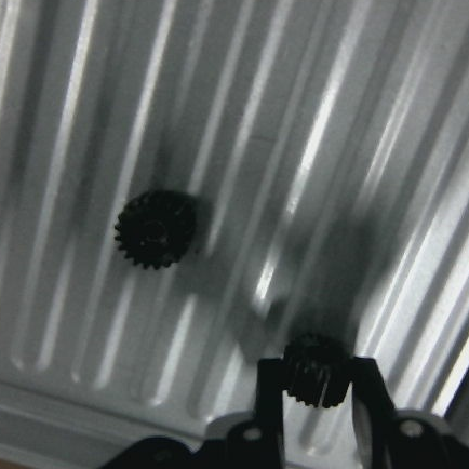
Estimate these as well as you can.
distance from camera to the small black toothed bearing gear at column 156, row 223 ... 14.2 cm
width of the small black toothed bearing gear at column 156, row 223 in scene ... 2.2 cm
